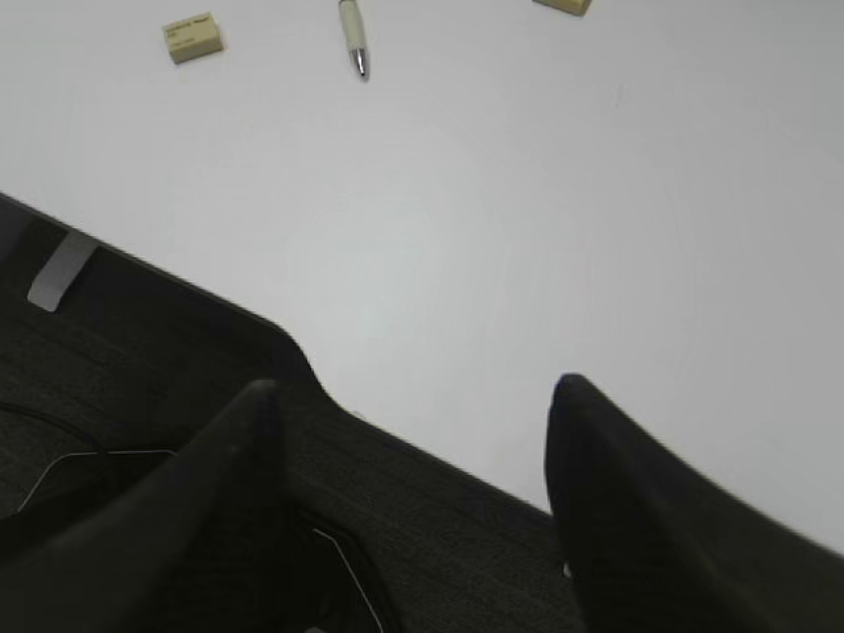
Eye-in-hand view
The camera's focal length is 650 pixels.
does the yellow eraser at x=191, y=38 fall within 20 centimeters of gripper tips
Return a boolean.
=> false
